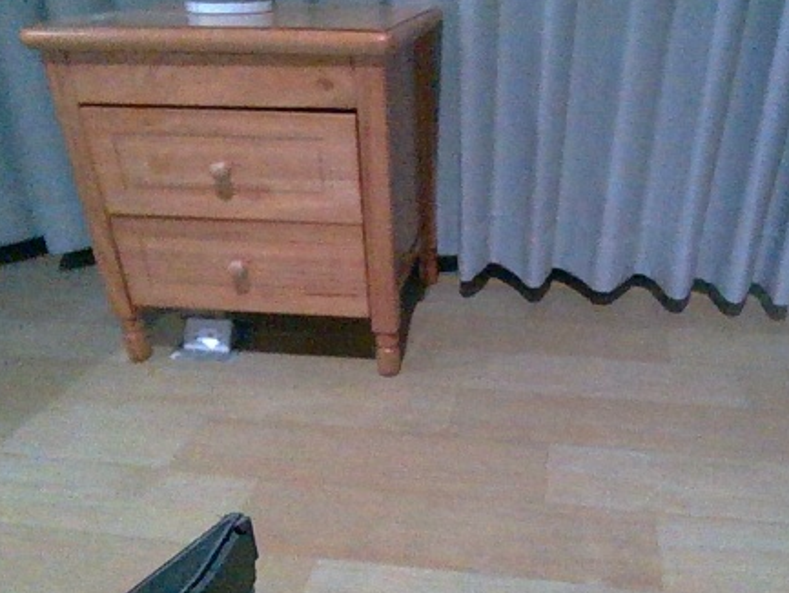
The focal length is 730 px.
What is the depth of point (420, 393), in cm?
111.5
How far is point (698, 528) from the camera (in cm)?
88.3
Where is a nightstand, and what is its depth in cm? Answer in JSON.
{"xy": [254, 152], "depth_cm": 93.8}
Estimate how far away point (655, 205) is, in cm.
118.8
